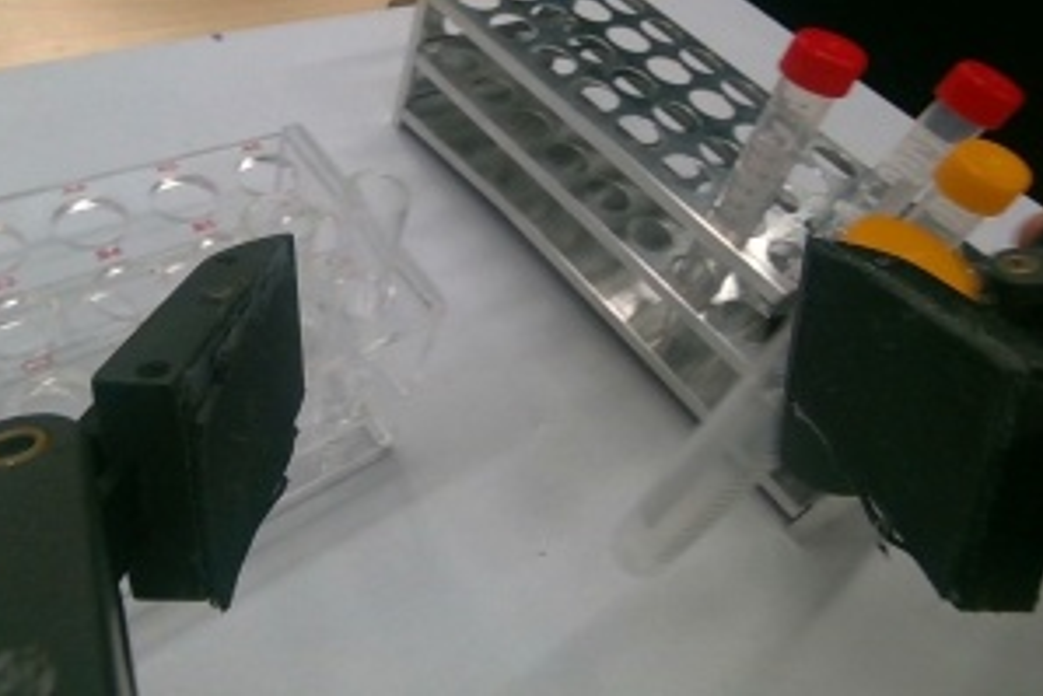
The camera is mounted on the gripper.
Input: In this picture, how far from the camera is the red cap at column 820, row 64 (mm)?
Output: about 208 millimetres
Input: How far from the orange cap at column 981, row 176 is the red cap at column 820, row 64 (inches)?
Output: about 2.0 inches
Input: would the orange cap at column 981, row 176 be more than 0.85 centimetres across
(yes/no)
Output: yes
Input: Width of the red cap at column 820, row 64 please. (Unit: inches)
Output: about 0.8 inches
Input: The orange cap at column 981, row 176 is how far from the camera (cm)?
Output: about 20.2 centimetres
